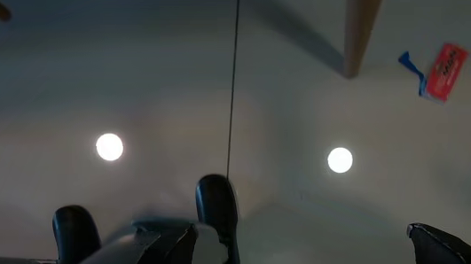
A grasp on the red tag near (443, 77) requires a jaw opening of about 0.05 meters.
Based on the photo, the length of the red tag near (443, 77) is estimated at 0.10 meters.
